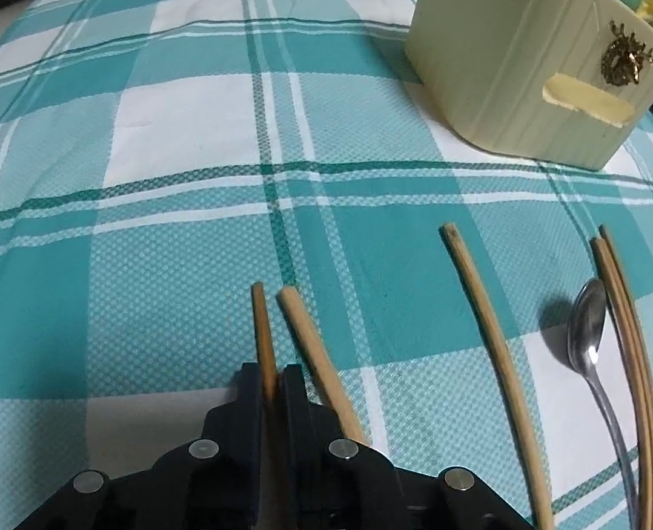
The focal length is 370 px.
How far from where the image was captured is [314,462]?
0.252ft

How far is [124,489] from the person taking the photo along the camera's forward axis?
0.060 m

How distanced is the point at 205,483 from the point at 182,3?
357 mm

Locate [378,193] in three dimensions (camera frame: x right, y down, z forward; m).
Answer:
(0.024, -0.033, 0.170)

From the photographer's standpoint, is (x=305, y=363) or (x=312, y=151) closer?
(x=305, y=363)

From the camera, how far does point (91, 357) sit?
11.2 centimetres

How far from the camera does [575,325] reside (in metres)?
0.135

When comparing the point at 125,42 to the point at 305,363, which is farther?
the point at 125,42

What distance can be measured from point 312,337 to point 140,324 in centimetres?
6.3

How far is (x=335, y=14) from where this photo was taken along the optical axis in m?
0.268

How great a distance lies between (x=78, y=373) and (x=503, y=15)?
0.796 ft

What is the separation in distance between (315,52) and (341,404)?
0.221 m

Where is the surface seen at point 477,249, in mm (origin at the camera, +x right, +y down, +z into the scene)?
(70, -8, 164)

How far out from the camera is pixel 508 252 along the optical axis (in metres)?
0.167

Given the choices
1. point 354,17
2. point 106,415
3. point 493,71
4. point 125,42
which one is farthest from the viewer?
point 354,17

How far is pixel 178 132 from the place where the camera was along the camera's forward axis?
0.171 metres

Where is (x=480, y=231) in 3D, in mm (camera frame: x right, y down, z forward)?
(75, -16, 170)

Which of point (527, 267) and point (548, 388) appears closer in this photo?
point (548, 388)

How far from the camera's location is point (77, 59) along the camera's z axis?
203mm

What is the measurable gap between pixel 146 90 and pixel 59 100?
2.48 inches

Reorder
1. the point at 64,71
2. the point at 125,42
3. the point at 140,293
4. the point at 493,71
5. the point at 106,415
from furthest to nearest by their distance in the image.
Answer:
the point at 125,42 > the point at 64,71 > the point at 493,71 > the point at 140,293 > the point at 106,415

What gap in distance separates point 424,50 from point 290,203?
0.514ft

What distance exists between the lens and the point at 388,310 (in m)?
0.142
